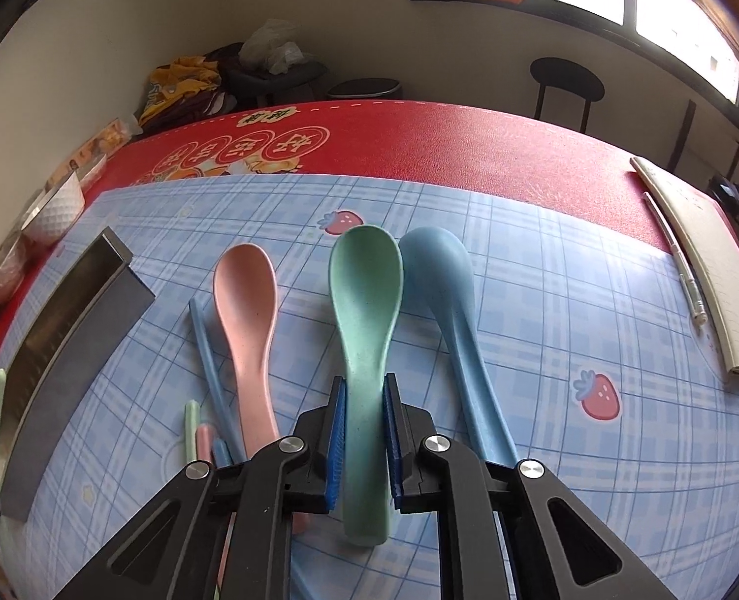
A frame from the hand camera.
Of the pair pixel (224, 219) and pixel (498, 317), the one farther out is pixel (224, 219).
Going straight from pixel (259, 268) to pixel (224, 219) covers 9.6 centimetres.
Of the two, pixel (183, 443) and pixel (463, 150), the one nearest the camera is pixel (183, 443).
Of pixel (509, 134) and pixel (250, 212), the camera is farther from pixel (509, 134).
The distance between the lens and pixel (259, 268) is 15.5 centimetres.
